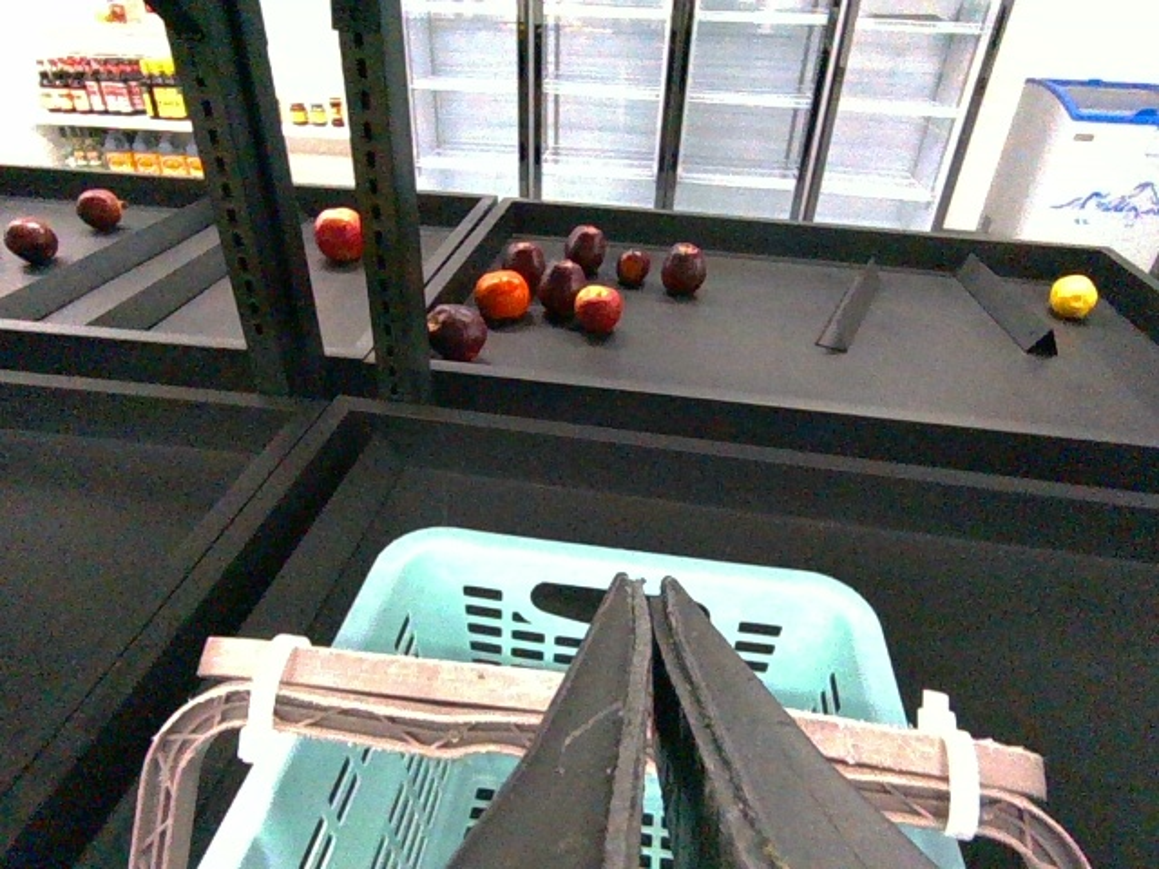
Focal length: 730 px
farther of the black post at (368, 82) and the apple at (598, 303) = the apple
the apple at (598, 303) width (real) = 70 millimetres
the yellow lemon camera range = 1226 millimetres
